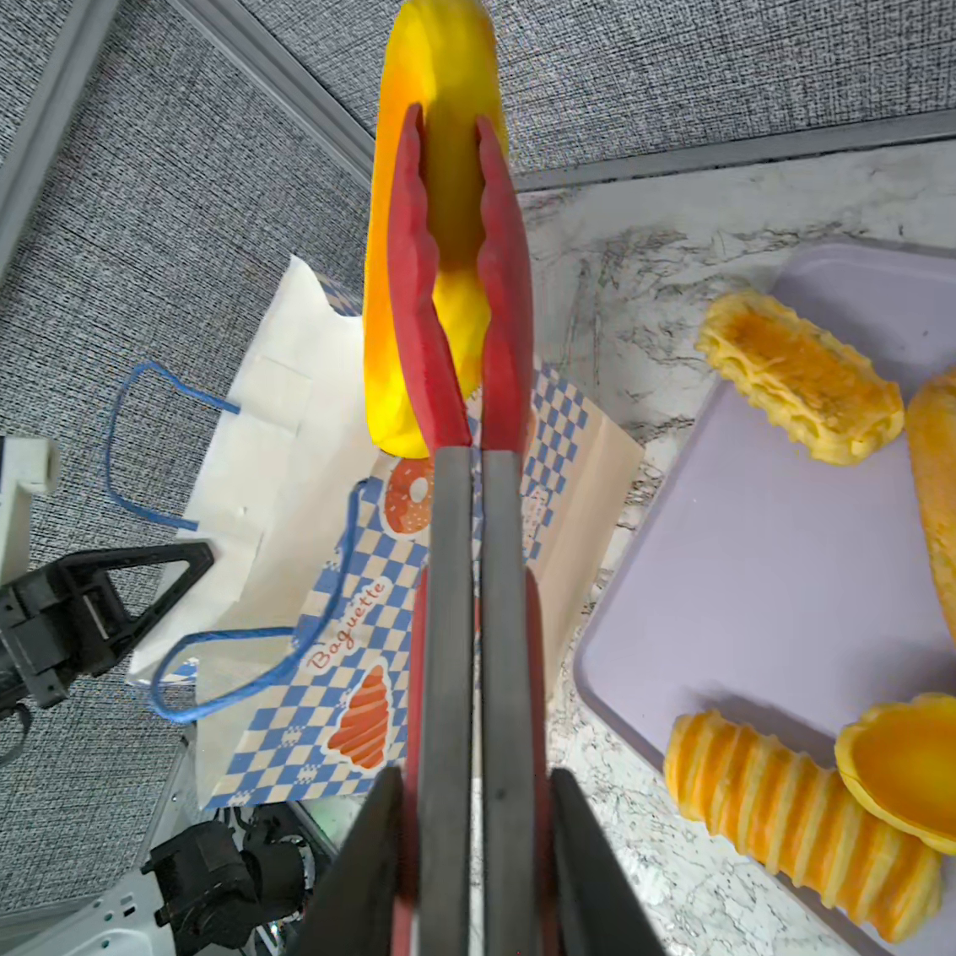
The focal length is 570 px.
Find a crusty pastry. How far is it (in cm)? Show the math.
Location: (797, 372)
Endpoints: (714, 304), (884, 443)
Span in pixels = √((884 - 714)² + (443 - 304)²) = 220 px
Actual span ≈ 14.3 cm
Depth = focal length · actual span / span in pixels = 570 · 14.3 / 220 = 37.0 cm
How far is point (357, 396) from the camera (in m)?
0.413
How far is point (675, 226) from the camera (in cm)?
53.6
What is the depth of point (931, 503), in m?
0.324
